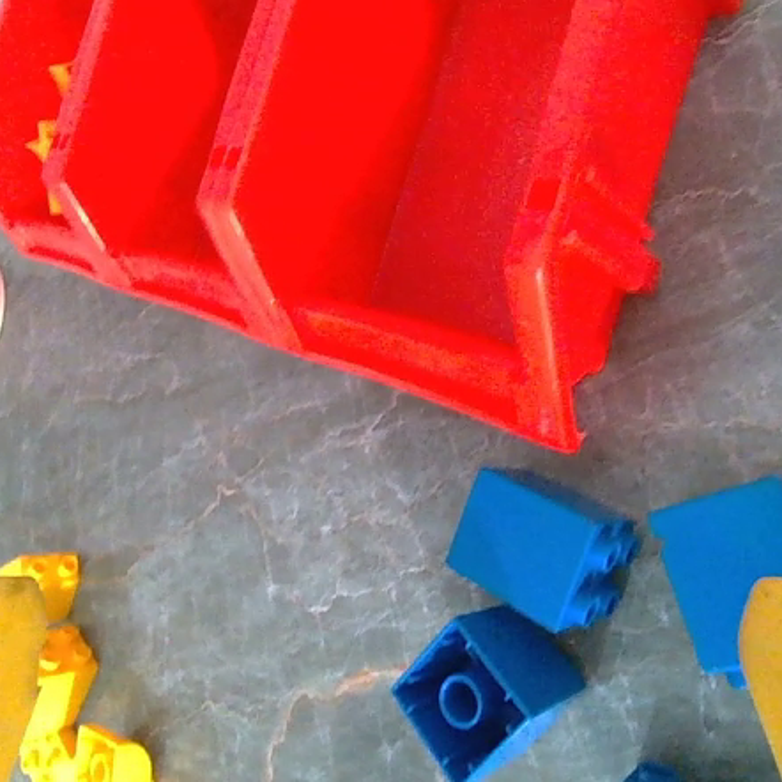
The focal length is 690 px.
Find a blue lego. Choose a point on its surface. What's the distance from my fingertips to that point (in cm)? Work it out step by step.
Where the fingertips would meet: pixel (395, 611), depth ≈ 9.3 cm
Blue lego: pixel (536, 544), depth ≈ 18.9 cm
Ahead = object depth - fingertip depth = 18.9 - 9.3 = 9.6 cm
Right of the fingertips ≈ 3.9 cm
Down from the fingertips ≈ 1.8 cm
Distance = √(ahead² + right² + down²) = √(9.6² + 3.9² + 1.8²) = 10.5 cm
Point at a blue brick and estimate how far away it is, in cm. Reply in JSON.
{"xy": [742, 535], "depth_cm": 16.0}
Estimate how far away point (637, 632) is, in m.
0.199
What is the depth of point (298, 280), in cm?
24.7
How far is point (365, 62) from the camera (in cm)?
24.6
